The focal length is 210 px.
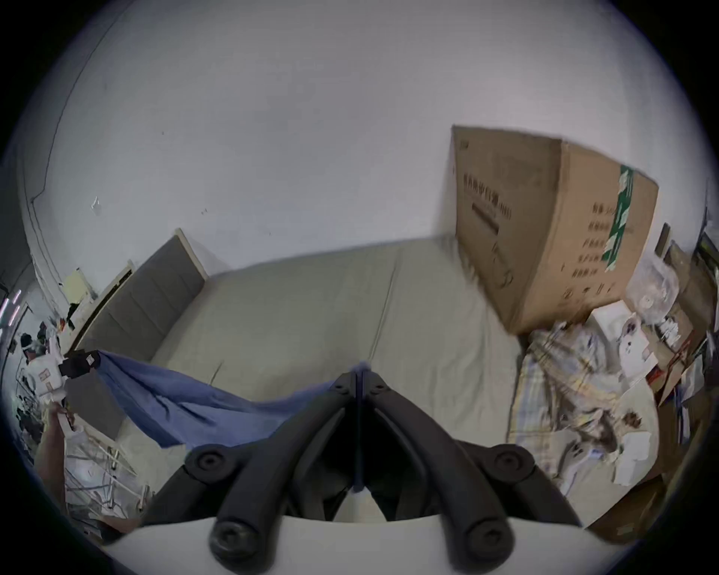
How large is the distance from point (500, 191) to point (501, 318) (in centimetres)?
36.2

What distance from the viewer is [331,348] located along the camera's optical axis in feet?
1.934

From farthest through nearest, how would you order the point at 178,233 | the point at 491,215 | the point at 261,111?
the point at 178,233 > the point at 261,111 > the point at 491,215

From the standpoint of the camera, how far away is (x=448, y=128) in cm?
64.8

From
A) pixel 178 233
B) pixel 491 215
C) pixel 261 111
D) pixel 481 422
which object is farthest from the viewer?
pixel 178 233

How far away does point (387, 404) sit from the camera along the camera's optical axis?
77mm

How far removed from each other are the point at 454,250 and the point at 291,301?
2.279 feet

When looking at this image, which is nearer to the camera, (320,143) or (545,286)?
(545,286)

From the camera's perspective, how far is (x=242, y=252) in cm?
108.0

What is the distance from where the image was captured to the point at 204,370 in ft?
1.943

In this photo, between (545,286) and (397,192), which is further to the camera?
(397,192)

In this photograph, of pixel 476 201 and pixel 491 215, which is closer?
pixel 491 215

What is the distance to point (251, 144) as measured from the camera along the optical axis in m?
0.711

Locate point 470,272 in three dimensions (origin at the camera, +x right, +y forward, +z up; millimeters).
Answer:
(407, 711, 56)

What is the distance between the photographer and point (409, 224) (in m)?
0.944

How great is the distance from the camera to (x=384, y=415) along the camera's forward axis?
0.236ft

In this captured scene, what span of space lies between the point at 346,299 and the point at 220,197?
0.836 metres

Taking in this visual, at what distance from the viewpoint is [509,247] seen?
468 millimetres

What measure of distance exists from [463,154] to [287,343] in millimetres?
923

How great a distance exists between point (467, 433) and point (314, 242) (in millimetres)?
980

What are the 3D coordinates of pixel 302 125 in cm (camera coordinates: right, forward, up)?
(-23.0, 67.3, 65.0)

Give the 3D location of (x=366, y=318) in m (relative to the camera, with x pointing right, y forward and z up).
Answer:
(0.023, 0.651, -0.095)

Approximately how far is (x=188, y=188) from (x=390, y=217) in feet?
3.560
